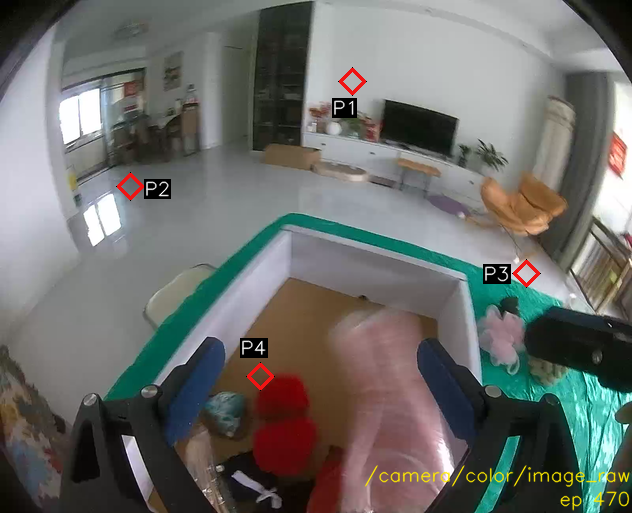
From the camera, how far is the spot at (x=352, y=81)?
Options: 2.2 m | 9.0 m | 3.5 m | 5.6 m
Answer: 2.2 m
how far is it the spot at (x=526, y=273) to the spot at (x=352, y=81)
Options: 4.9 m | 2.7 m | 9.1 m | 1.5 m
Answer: 2.7 m
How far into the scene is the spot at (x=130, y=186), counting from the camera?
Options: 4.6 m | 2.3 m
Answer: 2.3 m
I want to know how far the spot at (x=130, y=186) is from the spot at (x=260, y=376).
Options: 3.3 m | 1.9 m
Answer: 3.3 m
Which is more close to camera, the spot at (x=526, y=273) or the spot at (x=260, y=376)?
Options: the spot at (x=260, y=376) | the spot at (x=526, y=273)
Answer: the spot at (x=260, y=376)
